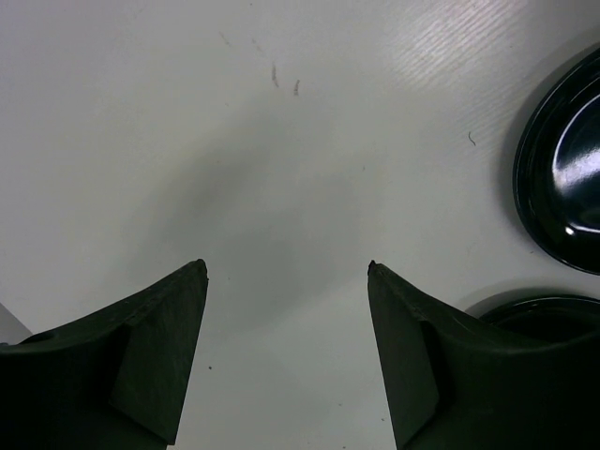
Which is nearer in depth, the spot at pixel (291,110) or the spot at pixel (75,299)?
spot at pixel (291,110)
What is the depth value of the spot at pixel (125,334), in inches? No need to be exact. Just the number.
3
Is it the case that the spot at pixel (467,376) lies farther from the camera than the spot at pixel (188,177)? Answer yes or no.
No
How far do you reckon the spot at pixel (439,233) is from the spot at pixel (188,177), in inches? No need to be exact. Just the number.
7
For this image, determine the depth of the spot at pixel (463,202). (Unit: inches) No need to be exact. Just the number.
10
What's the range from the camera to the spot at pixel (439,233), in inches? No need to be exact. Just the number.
10
